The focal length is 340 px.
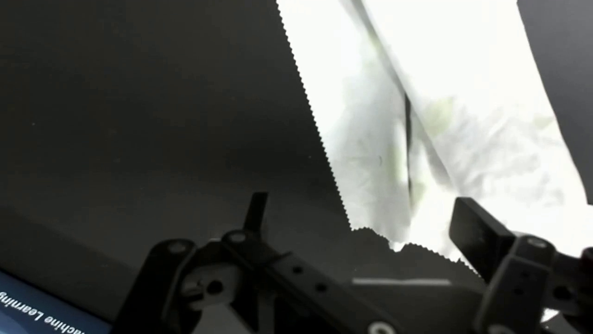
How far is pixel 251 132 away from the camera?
0.206m

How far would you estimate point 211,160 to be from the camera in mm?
216

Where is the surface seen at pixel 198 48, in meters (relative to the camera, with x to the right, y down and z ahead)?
(-0.057, -0.069, 0.195)

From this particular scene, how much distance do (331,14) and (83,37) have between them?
0.147m

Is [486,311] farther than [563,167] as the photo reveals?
No

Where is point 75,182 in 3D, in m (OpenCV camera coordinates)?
(-0.154, 0.009, 0.236)

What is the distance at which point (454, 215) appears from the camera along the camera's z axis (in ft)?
0.520

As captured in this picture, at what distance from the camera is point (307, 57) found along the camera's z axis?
185 millimetres

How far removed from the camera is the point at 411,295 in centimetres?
9.2

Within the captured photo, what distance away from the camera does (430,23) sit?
0.549 feet

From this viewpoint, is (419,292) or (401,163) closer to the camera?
(419,292)

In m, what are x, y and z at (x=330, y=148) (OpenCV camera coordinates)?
(0.019, -0.012, 0.201)

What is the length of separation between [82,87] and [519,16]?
0.247 meters

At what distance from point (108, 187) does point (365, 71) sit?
186mm

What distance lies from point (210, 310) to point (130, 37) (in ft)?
0.639

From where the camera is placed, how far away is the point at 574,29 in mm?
166

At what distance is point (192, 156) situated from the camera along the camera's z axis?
217 millimetres

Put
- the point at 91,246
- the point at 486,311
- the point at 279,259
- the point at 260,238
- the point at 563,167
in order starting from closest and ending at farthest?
the point at 486,311 → the point at 279,259 → the point at 260,238 → the point at 563,167 → the point at 91,246

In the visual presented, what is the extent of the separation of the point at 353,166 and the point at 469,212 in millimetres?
72

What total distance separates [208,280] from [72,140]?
175 millimetres

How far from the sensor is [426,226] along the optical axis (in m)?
0.200

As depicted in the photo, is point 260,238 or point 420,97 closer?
point 260,238

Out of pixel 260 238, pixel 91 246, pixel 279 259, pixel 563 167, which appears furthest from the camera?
pixel 91 246
